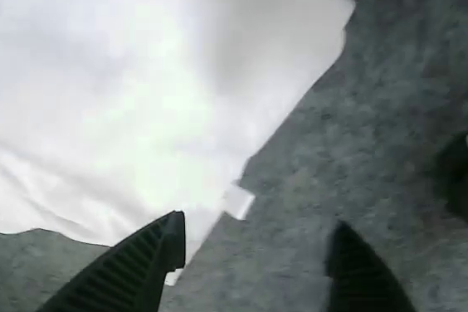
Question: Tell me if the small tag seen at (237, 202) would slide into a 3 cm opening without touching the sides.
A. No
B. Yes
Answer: B

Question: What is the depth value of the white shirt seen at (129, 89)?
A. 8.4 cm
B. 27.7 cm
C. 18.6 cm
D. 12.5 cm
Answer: C

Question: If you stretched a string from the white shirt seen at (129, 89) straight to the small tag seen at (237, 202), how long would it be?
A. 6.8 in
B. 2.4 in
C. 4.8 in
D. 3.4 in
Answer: D

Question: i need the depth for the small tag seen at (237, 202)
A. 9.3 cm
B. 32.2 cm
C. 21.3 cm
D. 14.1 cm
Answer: C

